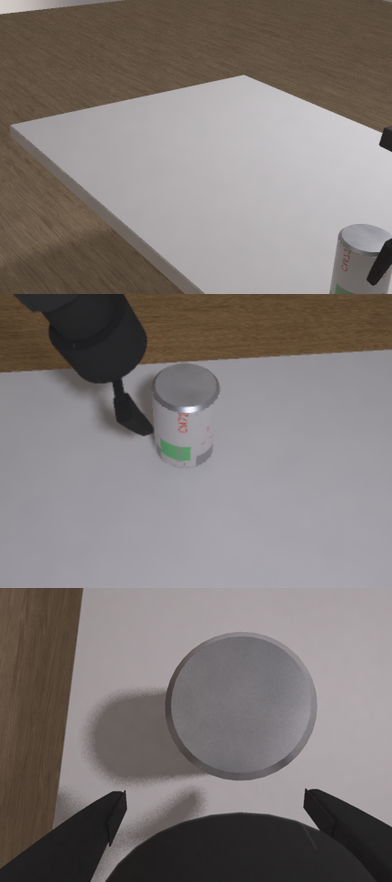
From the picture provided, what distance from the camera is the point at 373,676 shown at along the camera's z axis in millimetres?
236

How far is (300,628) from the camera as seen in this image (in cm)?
24.6

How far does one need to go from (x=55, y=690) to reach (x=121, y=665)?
32.41 inches

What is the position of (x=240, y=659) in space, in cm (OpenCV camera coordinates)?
(2.2, -3.7, 13.8)

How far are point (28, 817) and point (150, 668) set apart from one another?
92.3 cm

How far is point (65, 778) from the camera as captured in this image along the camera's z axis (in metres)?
0.260

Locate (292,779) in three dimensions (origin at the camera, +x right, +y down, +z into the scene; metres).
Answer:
(0.080, 0.037, 0.237)

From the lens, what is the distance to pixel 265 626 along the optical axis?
9.82 inches

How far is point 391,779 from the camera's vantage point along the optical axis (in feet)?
0.750

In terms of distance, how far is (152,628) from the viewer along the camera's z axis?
26.1cm

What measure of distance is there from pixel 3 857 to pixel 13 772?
0.282 meters

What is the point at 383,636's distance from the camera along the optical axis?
0.238 metres

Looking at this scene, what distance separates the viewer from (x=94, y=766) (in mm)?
257

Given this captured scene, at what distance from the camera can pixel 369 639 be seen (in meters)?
0.239

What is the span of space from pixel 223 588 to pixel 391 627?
5.69 inches

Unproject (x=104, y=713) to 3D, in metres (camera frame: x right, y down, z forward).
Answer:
(-0.084, -0.019, 0.260)

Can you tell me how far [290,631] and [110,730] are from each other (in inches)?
7.08
